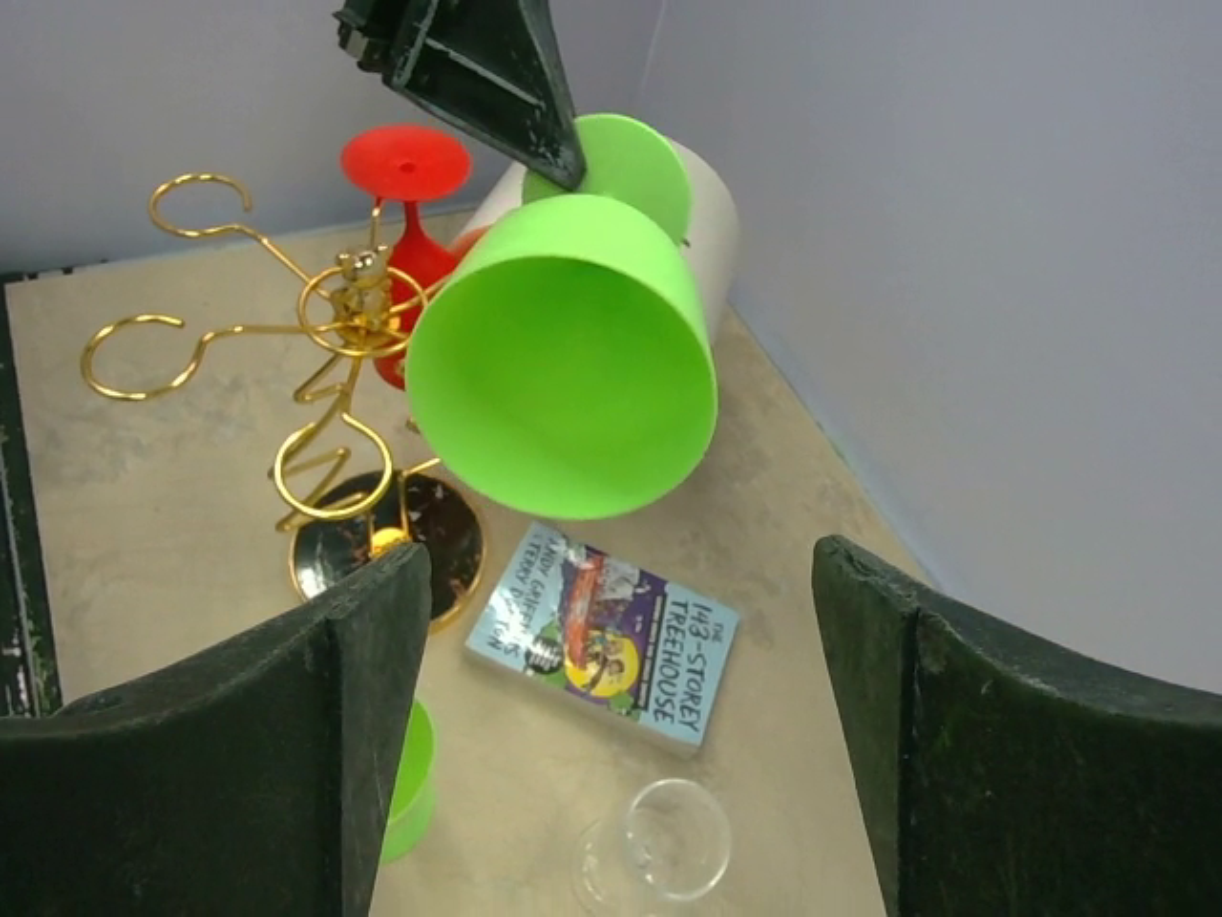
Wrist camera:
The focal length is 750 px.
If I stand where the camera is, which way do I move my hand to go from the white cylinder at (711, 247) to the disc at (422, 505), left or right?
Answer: left
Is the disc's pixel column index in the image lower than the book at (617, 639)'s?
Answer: yes
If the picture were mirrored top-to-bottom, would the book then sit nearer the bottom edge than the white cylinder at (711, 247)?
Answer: no
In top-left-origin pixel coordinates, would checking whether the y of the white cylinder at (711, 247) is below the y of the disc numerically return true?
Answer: yes
